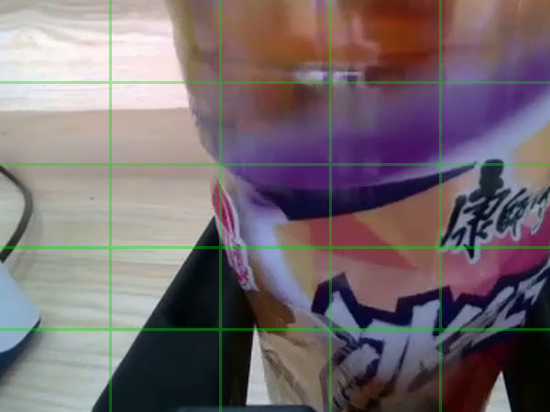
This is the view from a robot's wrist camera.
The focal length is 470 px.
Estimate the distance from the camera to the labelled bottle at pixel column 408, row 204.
62 millimeters
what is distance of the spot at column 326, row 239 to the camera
68 millimeters
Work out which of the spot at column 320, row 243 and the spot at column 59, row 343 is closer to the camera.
The spot at column 320, row 243
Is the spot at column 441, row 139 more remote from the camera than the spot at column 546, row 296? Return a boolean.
False
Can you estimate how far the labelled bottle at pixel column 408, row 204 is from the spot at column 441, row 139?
10 millimeters
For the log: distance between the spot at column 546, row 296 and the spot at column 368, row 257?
40 millimeters
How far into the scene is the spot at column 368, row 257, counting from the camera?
67 millimeters
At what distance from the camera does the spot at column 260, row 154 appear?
65 millimeters
